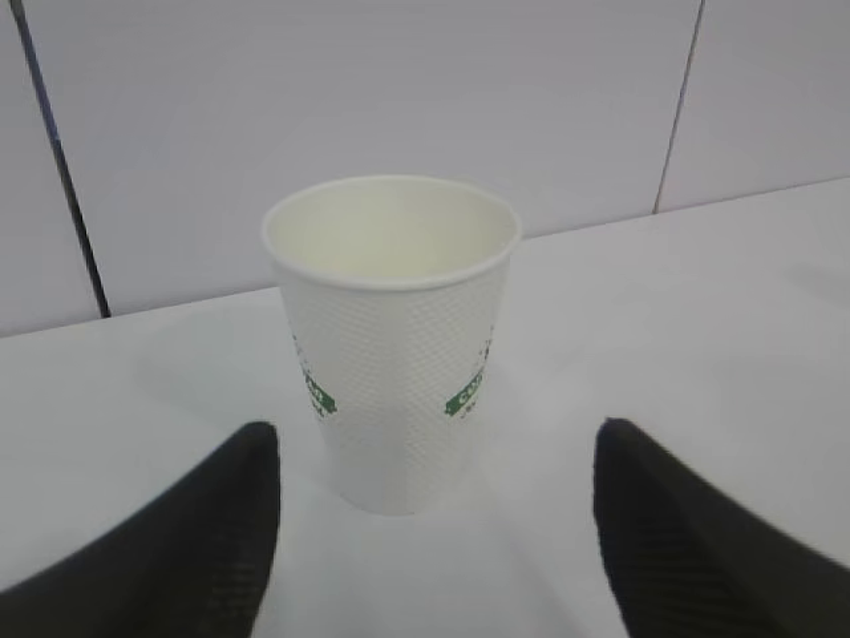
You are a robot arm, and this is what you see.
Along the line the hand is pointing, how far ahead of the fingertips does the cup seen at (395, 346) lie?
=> 10.1 cm
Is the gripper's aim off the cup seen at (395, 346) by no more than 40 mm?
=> yes
